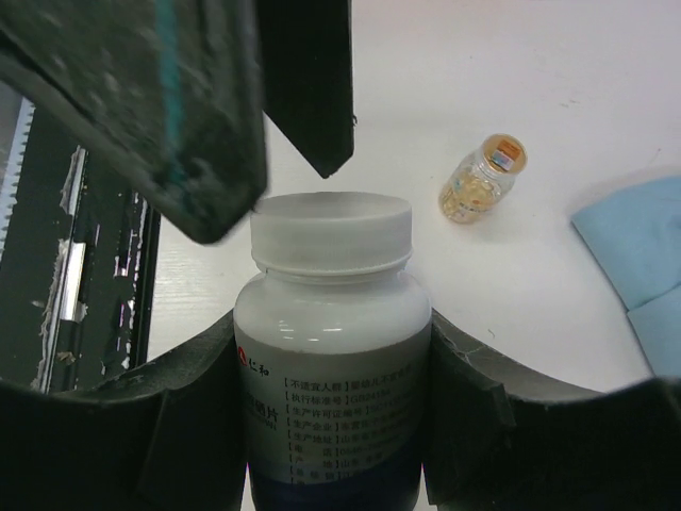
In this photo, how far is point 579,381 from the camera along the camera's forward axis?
14.95 inches

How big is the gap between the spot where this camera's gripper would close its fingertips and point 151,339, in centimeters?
26.0

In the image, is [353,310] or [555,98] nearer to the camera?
[353,310]

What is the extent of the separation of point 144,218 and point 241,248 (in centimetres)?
9.4

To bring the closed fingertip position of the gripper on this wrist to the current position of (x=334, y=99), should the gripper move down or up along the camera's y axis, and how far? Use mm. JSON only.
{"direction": "up", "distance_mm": 67}

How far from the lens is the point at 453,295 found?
394 mm

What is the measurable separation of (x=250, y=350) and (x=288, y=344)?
0.49 inches

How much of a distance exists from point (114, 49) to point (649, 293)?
458 millimetres

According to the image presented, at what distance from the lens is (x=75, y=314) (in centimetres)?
34.6

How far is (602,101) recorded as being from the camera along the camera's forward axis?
0.495 meters

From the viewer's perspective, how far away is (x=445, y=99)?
46.8 cm

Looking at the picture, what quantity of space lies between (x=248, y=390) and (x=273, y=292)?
0.025 m

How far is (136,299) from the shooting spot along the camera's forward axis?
1.172 feet

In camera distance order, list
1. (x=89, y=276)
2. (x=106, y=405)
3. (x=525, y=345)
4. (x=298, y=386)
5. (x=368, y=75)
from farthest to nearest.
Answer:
(x=368, y=75), (x=525, y=345), (x=89, y=276), (x=298, y=386), (x=106, y=405)

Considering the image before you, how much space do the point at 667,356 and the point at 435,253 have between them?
223 millimetres

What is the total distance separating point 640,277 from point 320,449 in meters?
0.407

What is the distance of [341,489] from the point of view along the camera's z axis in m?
0.094

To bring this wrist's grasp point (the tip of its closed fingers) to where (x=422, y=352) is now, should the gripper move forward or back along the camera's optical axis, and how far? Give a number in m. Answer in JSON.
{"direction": "back", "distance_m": 0.050}

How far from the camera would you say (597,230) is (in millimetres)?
402

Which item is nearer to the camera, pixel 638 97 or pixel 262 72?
pixel 262 72

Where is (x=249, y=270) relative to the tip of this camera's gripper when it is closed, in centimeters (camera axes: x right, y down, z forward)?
(-8.1, -0.4, 22.9)

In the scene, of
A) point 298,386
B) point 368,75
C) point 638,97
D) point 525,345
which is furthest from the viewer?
point 638,97

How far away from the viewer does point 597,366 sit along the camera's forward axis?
0.386 meters

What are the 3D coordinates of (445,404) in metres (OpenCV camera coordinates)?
(0.024, 0.033, 0.093)

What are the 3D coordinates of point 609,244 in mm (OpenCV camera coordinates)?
(258, -12, 395)

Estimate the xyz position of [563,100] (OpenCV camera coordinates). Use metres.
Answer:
(0.265, -0.185, 0.489)

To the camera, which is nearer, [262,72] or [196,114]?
[196,114]
